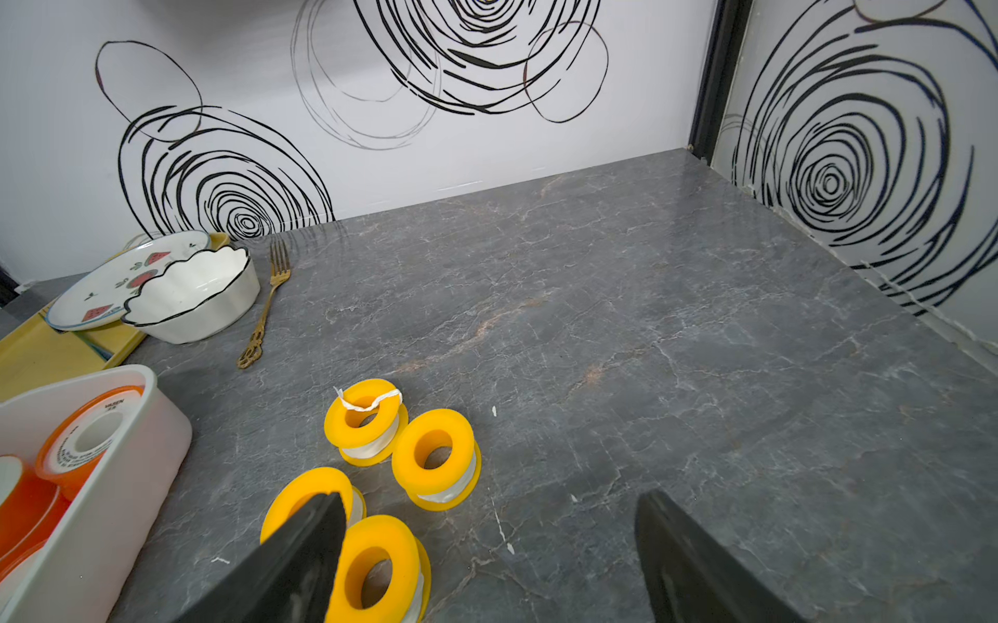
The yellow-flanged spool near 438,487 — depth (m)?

0.219m

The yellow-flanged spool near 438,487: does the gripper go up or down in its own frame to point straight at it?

down

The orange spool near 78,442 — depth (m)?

0.259m

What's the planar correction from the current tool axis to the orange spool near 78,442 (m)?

0.307m to the left; 0.111m down

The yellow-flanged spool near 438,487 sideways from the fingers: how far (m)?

0.033m to the left

